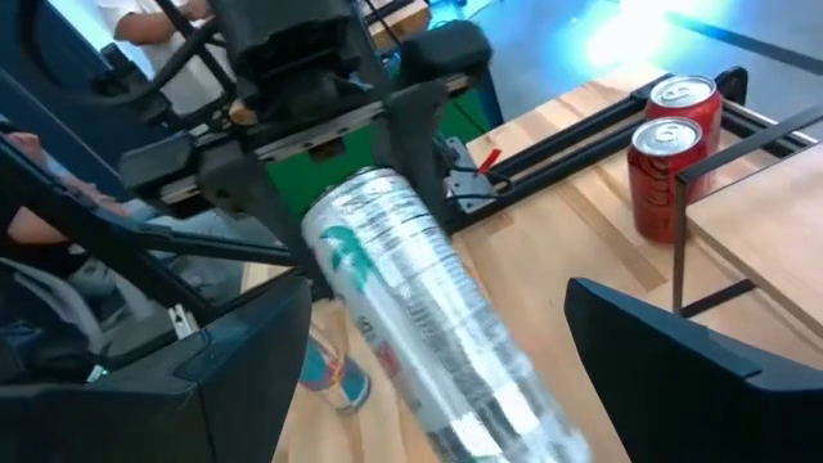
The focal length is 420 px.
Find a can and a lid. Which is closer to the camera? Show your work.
Can: pixel (481, 403), depth ≈ 15.7 cm
Lid: pixel (684, 90), depth ≈ 41.2 cm
Compare the depths: 15.7 < 41.2
Closer to the camera: can
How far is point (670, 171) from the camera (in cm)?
37.1
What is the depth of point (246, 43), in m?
0.148
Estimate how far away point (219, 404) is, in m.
0.063
